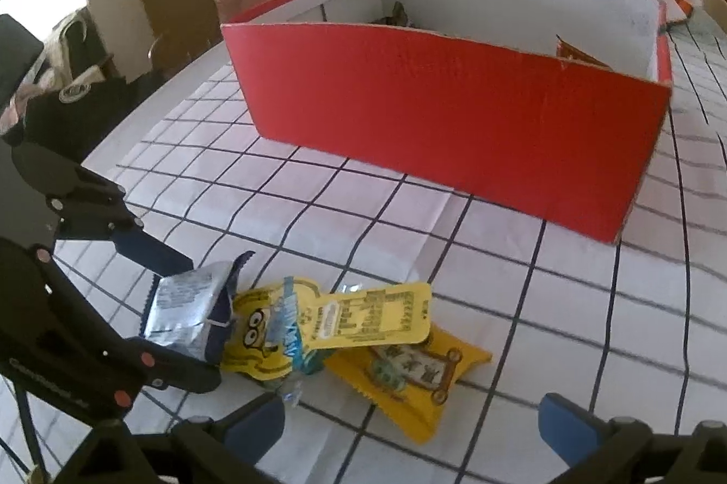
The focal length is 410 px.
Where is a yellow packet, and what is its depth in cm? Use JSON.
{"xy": [408, 379], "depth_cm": 15.6}
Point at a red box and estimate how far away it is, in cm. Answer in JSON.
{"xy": [468, 102], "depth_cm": 17.6}
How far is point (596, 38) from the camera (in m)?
0.269
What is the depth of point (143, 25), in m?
1.330
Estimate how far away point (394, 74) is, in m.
0.181
